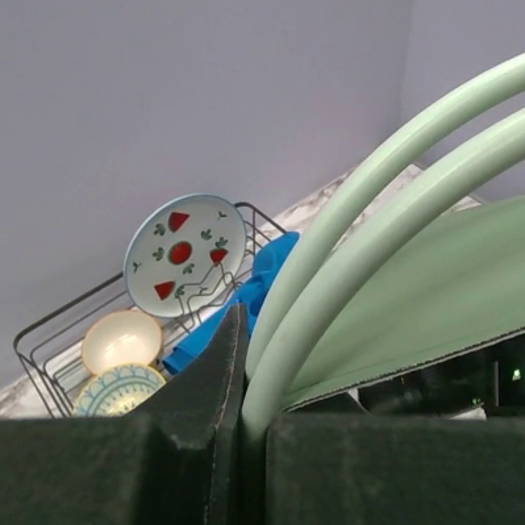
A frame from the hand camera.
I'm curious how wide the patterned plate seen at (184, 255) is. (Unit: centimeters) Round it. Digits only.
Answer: 20
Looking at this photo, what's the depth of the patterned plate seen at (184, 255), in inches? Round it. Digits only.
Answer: 31
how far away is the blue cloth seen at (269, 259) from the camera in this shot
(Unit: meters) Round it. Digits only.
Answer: 0.75
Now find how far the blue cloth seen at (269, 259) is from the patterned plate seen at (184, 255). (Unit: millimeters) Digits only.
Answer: 133
